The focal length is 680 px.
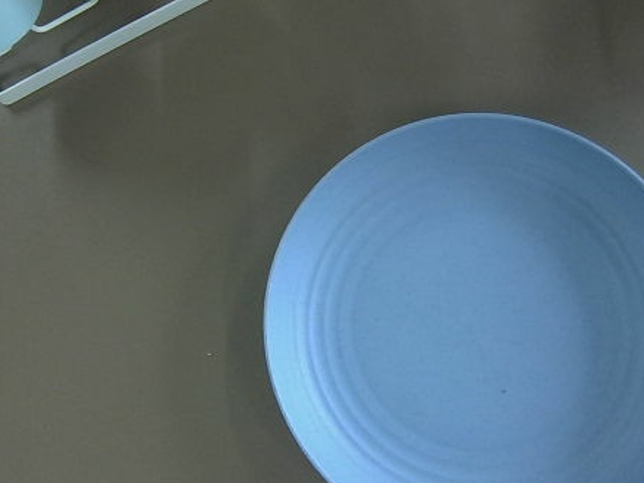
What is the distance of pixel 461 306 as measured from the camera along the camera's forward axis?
0.380 m

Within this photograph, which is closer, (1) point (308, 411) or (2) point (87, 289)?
(1) point (308, 411)

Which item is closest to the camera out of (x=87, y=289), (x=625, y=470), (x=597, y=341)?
(x=625, y=470)

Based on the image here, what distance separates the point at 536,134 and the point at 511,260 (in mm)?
70

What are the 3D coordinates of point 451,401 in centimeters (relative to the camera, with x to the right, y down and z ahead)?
(7.0, 8.6, 37.0)

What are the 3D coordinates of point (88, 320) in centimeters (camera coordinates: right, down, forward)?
(-13.7, 4.7, 39.6)

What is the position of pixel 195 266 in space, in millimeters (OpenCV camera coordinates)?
(-74, 15, 398)

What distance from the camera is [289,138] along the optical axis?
40.7cm

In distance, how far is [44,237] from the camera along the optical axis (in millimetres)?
407

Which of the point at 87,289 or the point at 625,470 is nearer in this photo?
the point at 625,470

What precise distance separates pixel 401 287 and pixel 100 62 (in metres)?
0.233

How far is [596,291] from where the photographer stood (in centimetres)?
37.5

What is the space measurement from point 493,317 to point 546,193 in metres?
0.075

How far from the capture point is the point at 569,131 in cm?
37.2

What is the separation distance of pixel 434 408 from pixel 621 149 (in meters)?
0.180

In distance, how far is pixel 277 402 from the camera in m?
0.380

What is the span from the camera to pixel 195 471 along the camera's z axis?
37.6cm

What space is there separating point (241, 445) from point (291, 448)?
28 mm

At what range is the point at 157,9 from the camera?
425mm

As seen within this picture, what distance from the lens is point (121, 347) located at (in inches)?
15.43

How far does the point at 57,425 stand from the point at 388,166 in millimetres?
239

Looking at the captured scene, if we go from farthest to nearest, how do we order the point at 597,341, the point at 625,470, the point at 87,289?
1. the point at 87,289
2. the point at 597,341
3. the point at 625,470

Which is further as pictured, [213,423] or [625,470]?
[213,423]
